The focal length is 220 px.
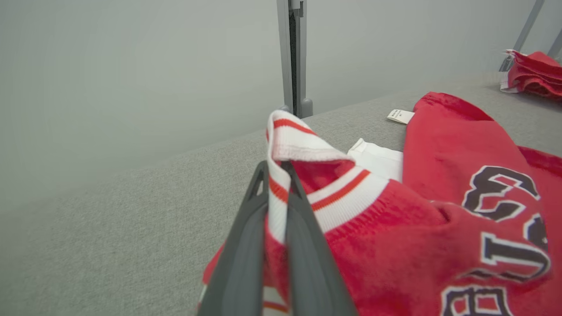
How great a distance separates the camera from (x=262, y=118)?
656 millimetres

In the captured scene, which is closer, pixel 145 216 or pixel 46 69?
pixel 145 216

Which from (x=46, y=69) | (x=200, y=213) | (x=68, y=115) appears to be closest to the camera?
(x=200, y=213)

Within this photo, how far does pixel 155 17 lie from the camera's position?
430 mm

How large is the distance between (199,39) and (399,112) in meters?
0.441

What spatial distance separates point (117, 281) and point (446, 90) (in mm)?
553

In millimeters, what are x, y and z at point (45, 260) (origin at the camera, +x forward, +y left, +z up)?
(204, 238, -110)

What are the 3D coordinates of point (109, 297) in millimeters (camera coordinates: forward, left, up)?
(168, 139, -119)

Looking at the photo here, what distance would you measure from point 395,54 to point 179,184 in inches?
29.74

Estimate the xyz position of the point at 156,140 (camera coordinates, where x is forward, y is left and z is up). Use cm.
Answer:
(58.2, 33.4, 3.1)

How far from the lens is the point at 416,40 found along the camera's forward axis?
27.07 inches

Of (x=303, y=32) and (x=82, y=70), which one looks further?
(x=303, y=32)

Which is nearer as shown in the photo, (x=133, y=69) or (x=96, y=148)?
(x=133, y=69)

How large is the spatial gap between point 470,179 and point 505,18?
1.015m

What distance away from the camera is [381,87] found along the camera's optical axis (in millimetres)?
758

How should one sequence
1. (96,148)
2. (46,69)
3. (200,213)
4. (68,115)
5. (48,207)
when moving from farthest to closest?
1. (96,148)
2. (68,115)
3. (46,69)
4. (48,207)
5. (200,213)

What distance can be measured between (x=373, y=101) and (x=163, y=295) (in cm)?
41.8

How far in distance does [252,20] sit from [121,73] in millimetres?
318

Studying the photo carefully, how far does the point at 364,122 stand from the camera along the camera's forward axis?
13.04 inches

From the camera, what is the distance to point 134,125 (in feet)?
1.766

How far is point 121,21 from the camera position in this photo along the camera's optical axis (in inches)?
16.30

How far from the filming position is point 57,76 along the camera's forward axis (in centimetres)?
42.6

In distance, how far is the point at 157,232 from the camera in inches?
8.43
